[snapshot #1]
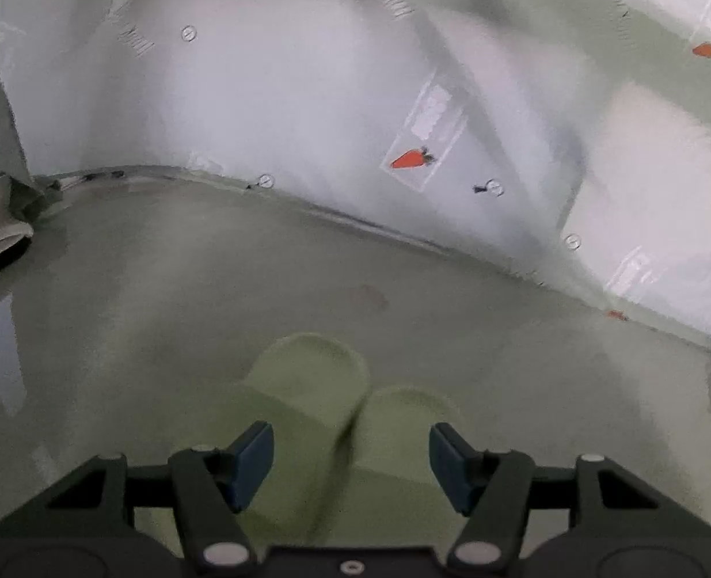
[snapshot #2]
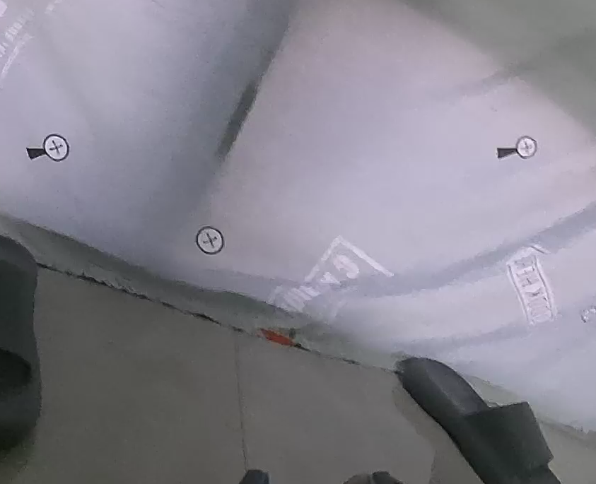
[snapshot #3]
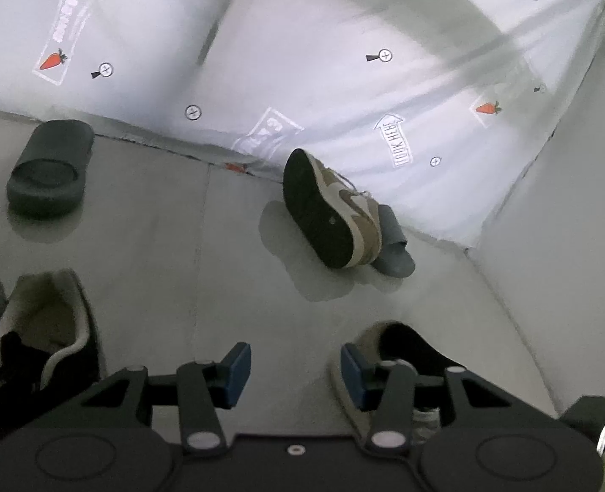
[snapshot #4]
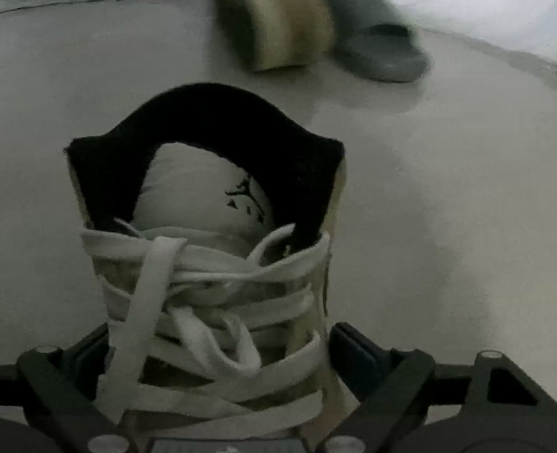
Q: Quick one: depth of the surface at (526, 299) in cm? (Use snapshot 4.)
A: 23.1cm
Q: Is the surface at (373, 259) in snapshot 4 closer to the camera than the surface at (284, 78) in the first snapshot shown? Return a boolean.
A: True
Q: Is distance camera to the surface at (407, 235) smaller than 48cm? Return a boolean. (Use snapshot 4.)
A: True
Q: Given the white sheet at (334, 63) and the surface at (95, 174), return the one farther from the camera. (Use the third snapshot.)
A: The white sheet at (334, 63)
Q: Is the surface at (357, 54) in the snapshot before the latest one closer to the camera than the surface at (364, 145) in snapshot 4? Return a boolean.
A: False
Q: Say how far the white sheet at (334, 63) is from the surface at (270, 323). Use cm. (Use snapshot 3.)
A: 45.5cm
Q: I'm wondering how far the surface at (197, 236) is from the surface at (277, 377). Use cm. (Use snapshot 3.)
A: 20.2cm
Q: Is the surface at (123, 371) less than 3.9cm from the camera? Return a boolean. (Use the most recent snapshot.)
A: False
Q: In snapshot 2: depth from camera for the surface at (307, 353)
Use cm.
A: 58.4cm
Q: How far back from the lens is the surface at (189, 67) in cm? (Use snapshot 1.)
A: 64.1cm
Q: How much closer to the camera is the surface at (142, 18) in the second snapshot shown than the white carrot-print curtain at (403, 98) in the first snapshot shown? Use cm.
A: 15.9cm
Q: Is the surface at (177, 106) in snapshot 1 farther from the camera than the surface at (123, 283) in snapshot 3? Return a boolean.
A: True
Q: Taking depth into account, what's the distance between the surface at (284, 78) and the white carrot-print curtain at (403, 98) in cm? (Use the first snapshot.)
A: 19.0cm
